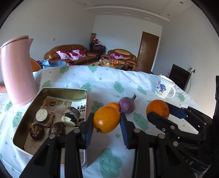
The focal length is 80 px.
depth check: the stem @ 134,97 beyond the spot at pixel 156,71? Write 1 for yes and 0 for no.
0
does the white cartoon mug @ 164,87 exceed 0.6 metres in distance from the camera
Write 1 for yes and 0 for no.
0
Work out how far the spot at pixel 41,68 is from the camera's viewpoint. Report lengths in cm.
84.7 centimetres
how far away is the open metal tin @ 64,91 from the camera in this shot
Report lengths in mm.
231 millimetres
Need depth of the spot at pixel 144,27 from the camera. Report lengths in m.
2.849 metres
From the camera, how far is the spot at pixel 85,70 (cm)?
35.7 centimetres
